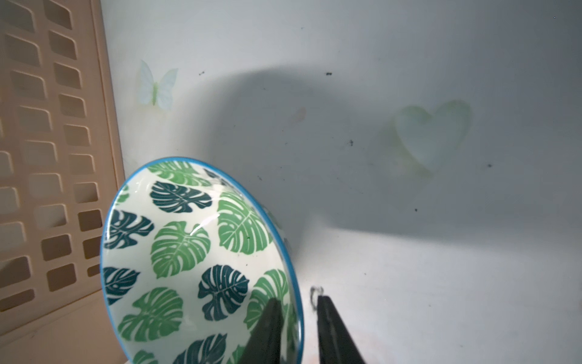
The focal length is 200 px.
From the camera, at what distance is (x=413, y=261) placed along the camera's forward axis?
0.12m

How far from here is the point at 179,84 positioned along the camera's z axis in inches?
6.21

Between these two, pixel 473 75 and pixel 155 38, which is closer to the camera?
pixel 473 75

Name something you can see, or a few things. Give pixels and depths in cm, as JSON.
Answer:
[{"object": "leaf bowl", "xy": [189, 252], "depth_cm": 13.9}]

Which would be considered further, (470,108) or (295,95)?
(295,95)

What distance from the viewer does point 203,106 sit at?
0.15m

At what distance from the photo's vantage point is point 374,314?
0.12 meters

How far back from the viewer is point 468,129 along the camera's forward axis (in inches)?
4.02

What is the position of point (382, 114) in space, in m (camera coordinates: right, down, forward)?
(0.050, -0.038, 0.114)

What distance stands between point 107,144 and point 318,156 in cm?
18.3

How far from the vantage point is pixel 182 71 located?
156 mm

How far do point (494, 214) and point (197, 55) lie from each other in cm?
20.5

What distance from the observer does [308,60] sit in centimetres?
12.4

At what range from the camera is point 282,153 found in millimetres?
135

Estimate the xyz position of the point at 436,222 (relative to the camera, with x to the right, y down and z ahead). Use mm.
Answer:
(77, 17, 110)

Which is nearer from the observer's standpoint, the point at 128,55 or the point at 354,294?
the point at 354,294

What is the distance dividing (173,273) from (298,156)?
11.0 cm

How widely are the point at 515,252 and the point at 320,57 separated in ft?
0.46
